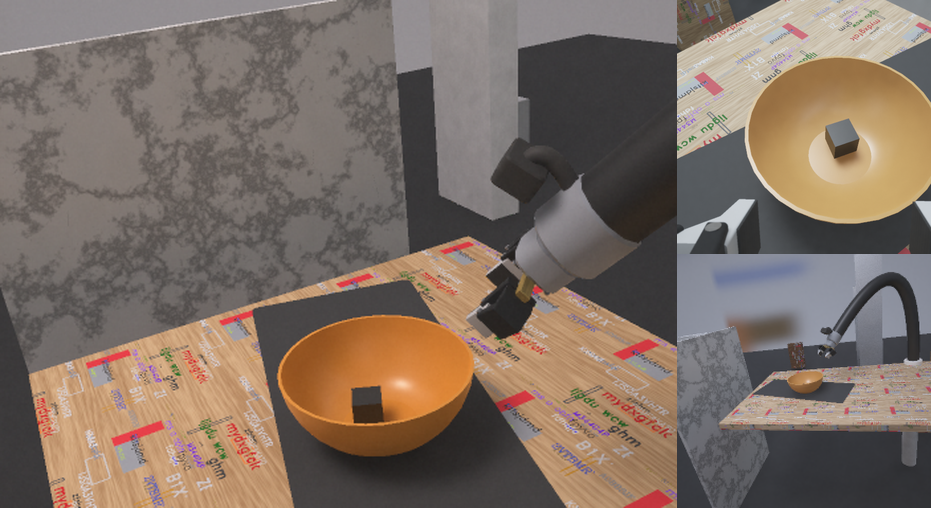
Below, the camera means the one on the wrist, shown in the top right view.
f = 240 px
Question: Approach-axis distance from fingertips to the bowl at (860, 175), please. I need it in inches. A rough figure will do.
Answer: about 6in

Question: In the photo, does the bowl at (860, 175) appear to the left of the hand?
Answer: no

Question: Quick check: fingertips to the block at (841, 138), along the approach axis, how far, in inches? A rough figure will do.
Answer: about 6in

